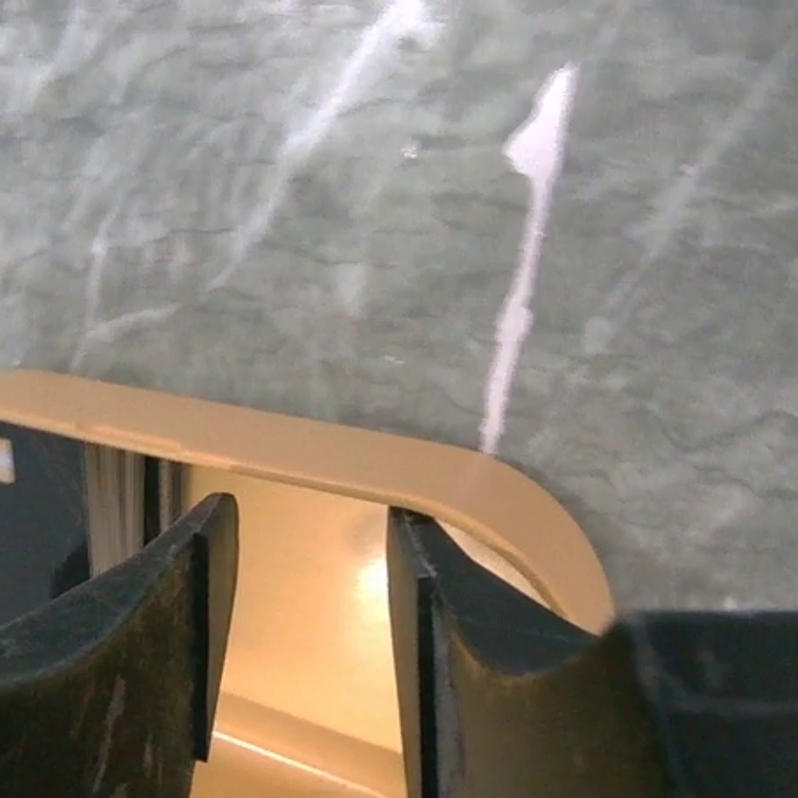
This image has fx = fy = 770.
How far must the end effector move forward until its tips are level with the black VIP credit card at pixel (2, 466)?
3.0 cm
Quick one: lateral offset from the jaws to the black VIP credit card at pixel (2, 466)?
Left: 7.8 cm
